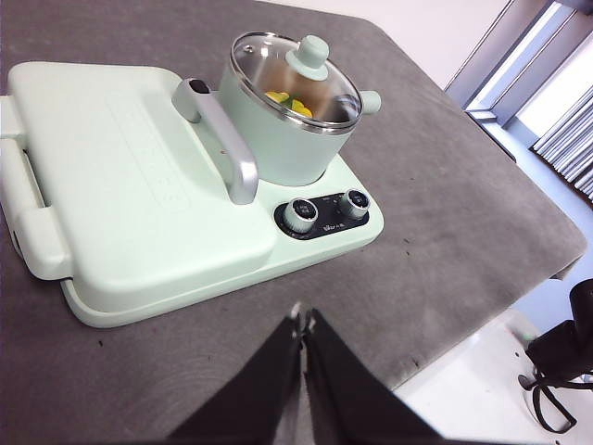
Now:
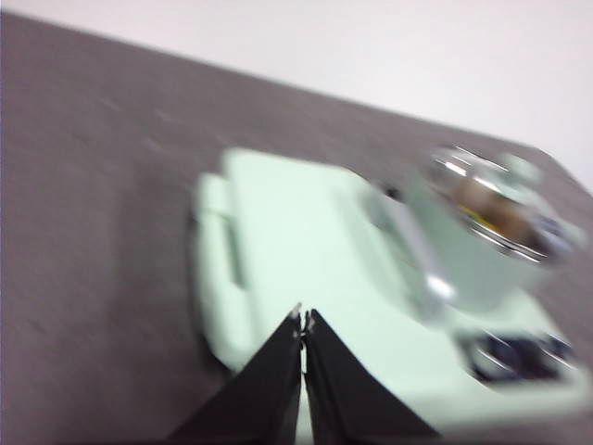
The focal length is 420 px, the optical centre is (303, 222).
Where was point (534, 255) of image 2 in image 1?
[332, 130]
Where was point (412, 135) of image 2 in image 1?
[238, 19]
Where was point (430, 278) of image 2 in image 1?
[240, 166]
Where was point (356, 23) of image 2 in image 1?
out of view
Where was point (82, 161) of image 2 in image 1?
out of view
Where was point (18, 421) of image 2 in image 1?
out of view
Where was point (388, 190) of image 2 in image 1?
[195, 86]
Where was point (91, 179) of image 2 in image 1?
out of view
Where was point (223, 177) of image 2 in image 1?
[12, 98]
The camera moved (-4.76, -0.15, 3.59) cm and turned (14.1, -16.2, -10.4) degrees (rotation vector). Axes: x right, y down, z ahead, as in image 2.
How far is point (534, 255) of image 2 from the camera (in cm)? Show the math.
Same point in image 1: (332, 130)
Lens distortion: small
With the camera's turn undone = (332, 130) rotated by (-14.1, 16.2, 10.4) degrees = (463, 251)
Parallax in x = 463 - 534 = -71 px
Pixels from centre = 463 - 303 = 160 px
Depth = (focal length * move right - pixels from centre * move ahead) / parallax = (420 * (-4.76) - 160 * 3.59) / (-71) = (-1999.2 - 574.4) / (-71) = -2573.6 / (-71) = 36.2 cm
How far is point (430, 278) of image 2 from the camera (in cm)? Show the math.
Same point in image 1: (240, 166)
Lens distortion: small
With the camera's turn undone = (240, 166) rotated by (-14.1, 16.2, 10.4) degrees = (361, 270)
Parallax in x = 361 - 430 = -69 px
Pixels from centre = 361 - 303 = 58 px
Depth = (focal length * move right - pixels from centre * move ahead) / parallax = (420 * (-4.76) - 58 * 3.59) / (-69) = (-1999.2 - 208.22) / (-69) = -2207.42 / (-69) = 32.0 cm
